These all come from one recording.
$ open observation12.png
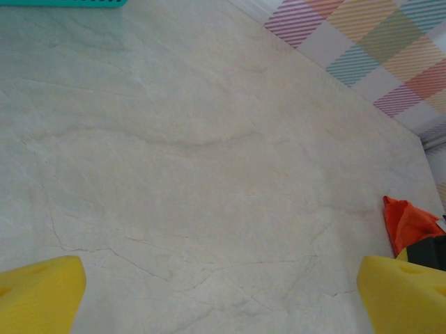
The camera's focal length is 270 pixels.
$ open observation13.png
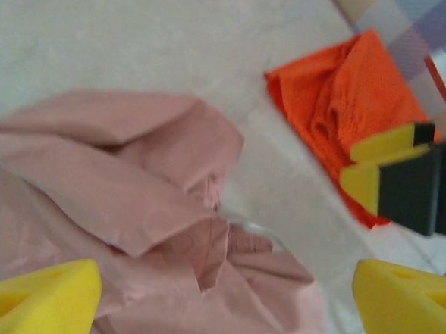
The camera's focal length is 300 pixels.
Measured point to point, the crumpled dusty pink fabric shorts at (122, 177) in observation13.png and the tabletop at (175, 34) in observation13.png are 0.298 m apart.
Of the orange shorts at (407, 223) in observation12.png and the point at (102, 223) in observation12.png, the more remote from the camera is the orange shorts at (407, 223) in observation12.png.
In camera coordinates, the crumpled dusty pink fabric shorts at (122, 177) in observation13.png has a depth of 0.261 m.
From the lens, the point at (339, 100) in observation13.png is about 0.448 m away.
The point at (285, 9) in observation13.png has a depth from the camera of 0.568 m.
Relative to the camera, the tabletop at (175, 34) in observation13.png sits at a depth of 0.463 m.
